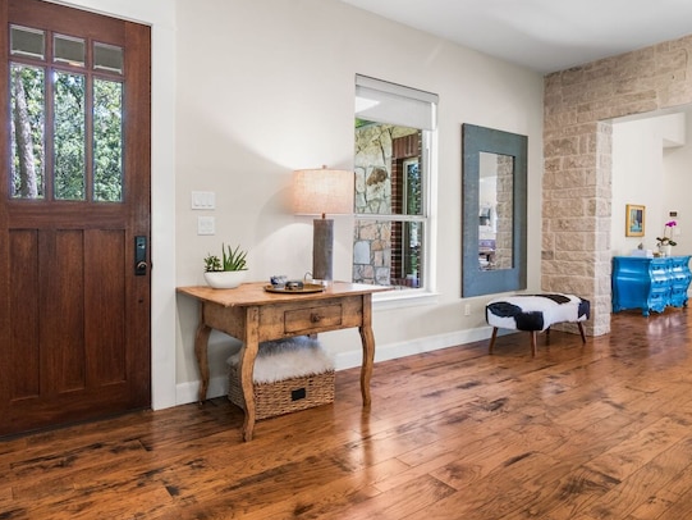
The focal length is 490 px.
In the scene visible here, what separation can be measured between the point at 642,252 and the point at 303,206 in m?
5.65

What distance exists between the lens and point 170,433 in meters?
2.55

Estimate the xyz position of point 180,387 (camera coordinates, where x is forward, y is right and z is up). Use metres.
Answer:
(2.97, -1.01, -0.78)

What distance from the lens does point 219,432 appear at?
102 inches

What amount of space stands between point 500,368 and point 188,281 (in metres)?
2.49

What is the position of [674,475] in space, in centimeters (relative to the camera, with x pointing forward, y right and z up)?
(222, 144, -94)

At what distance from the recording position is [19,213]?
2408 mm

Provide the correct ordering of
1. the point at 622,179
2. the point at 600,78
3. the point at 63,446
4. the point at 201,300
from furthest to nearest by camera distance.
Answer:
1. the point at 622,179
2. the point at 600,78
3. the point at 201,300
4. the point at 63,446

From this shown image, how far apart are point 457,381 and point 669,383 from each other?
1.49 m

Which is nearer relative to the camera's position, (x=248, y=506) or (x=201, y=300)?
(x=248, y=506)

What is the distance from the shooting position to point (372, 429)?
2663 millimetres

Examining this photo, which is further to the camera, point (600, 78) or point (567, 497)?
point (600, 78)

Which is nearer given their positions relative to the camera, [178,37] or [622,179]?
[178,37]

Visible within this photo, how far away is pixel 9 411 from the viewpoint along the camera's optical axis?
95.5 inches

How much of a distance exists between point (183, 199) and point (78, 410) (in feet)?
4.32

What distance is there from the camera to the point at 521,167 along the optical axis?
519cm

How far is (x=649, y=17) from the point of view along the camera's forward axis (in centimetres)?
400

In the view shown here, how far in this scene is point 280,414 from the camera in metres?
2.82

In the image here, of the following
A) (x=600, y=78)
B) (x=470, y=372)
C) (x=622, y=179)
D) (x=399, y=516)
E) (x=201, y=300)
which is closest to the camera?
(x=399, y=516)

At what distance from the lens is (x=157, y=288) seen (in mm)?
2846

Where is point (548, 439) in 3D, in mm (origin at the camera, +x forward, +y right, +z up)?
(2587, 1040, -927)

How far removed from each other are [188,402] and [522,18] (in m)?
3.85

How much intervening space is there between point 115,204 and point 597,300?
460 centimetres
